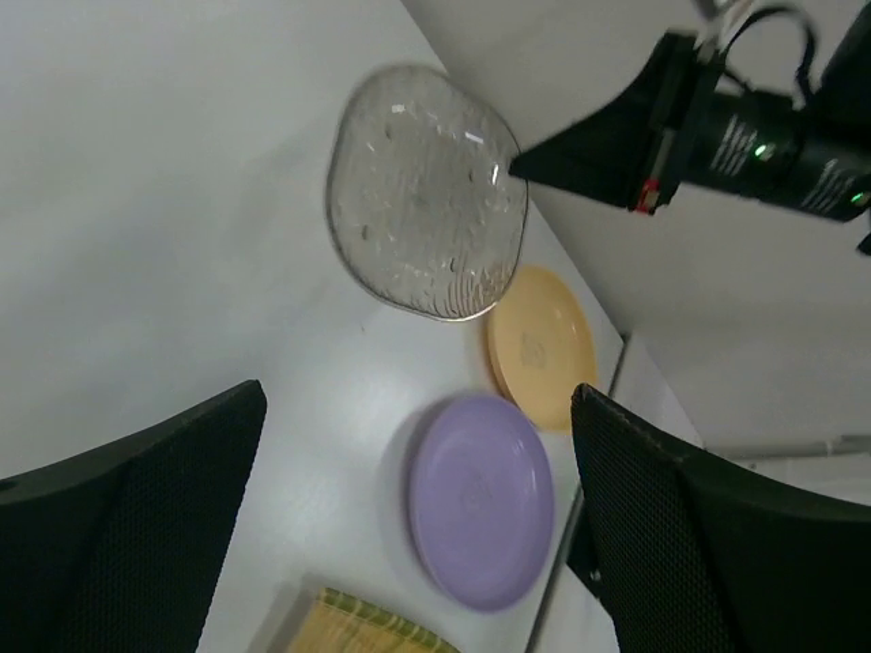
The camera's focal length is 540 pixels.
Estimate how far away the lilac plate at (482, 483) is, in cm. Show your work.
True span ≈ 19.4 cm
Edges: (481, 396), (481, 610)
Span in the image = 610 − 396 = 214 px
Depth = focal length × true span / span in the image = 540 × 19.4 / 214 = 49.0 cm
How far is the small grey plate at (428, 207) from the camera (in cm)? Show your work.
True span ≈ 14.1 cm
Edges: (403, 308), (452, 85)
Span in the image = √((452 − 403)² + (308 − 85)²) = 228 px
Depth = focal length × true span / span in the image = 540 × 14.1 / 228 = 33.4 cm
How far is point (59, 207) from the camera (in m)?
0.331
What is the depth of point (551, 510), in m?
0.565
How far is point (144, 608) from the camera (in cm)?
8.8
